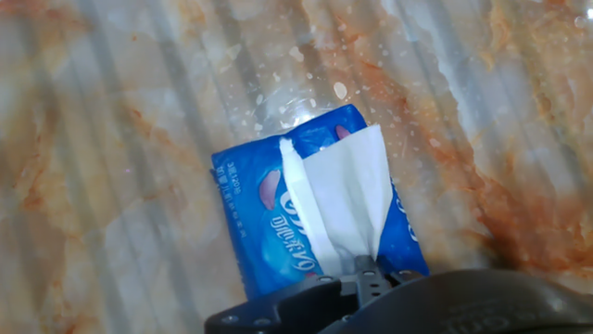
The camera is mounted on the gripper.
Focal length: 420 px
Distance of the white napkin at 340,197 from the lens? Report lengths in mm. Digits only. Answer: 199
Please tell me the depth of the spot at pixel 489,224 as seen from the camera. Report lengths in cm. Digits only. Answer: 27.7
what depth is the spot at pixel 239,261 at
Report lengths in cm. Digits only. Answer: 23.7
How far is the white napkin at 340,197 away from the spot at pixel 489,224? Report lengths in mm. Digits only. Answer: 134
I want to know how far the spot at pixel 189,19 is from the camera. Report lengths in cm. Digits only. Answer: 29.2
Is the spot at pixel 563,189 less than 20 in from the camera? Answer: Yep.
